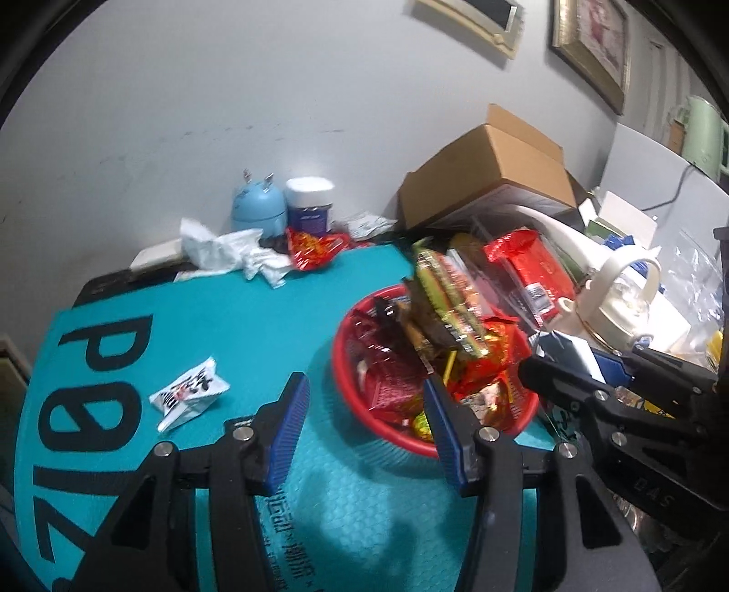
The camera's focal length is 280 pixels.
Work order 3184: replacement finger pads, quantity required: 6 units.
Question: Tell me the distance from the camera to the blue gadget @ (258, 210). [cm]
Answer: 34.9 cm

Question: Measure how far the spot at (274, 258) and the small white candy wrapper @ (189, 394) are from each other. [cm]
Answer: 20.4 cm

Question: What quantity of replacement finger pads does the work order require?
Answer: 6 units.

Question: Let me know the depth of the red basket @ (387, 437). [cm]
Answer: 16.6 cm

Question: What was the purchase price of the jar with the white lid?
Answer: The photo cannot show that.

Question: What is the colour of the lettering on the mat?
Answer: Black.

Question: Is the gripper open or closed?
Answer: The gripper is open.

